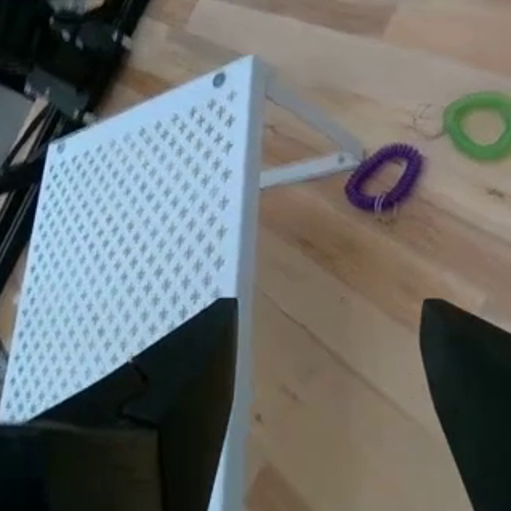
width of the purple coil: 0.06 metres.
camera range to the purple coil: 0.37 metres.
